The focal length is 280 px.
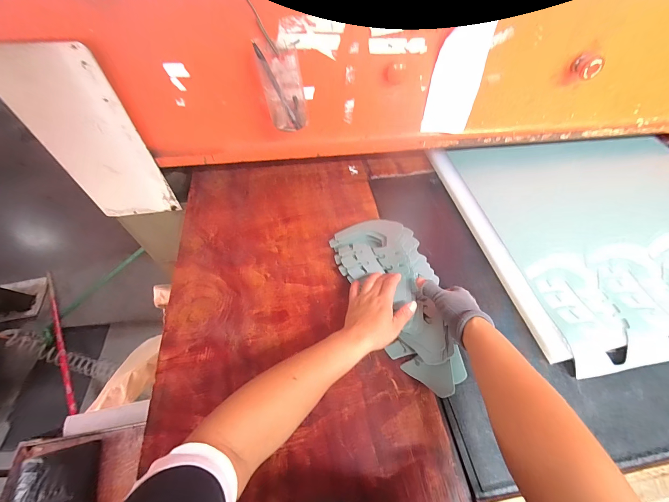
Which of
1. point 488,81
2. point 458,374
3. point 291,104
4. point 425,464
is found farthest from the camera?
point 488,81

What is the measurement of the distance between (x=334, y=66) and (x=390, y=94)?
0.121m

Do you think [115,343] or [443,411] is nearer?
[443,411]

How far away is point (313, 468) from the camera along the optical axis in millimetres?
376

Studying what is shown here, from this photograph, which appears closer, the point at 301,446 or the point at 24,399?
the point at 301,446

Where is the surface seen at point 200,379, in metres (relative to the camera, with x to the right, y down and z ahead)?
(-0.203, 0.193, 0.430)

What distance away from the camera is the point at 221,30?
0.447m

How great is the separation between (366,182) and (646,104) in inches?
25.47

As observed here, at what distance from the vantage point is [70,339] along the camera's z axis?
129.4 cm

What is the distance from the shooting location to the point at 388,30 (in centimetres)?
45.8

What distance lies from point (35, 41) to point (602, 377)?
3.134 feet

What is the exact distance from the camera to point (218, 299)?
50.2 centimetres

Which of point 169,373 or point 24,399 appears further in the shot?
point 24,399

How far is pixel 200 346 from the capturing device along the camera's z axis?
17.97 inches

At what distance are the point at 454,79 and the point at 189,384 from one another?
0.684 m

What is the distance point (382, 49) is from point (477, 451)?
62.5 cm

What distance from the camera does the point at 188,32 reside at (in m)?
0.436

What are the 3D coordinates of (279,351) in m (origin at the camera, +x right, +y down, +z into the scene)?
(-0.089, 0.162, 0.459)

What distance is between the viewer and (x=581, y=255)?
521mm

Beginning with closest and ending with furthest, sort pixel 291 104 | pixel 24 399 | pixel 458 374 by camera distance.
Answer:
pixel 458 374, pixel 291 104, pixel 24 399

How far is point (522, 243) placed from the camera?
556 millimetres

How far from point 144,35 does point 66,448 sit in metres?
0.736

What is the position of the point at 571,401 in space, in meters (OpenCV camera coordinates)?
(0.352, 0.223, 0.424)
